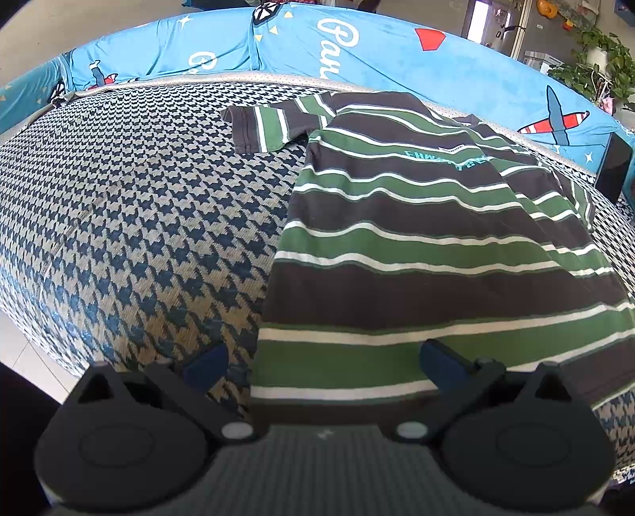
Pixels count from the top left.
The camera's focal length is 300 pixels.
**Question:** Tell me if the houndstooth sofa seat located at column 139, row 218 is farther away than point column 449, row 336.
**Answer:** Yep

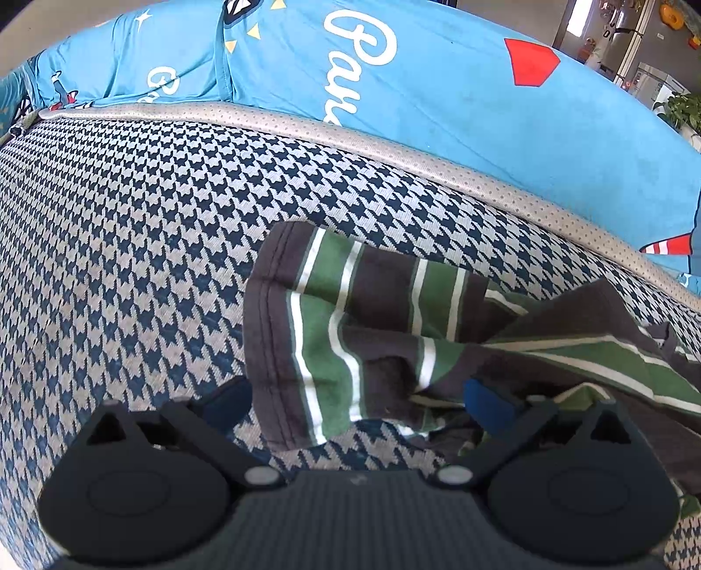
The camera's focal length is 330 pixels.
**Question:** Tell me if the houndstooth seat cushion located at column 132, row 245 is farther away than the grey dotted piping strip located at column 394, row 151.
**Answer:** Nope

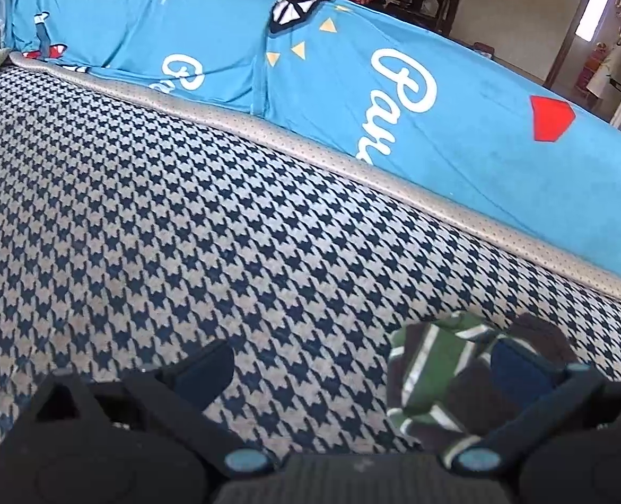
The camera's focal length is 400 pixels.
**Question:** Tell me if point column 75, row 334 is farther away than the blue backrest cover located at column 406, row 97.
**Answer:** Nope

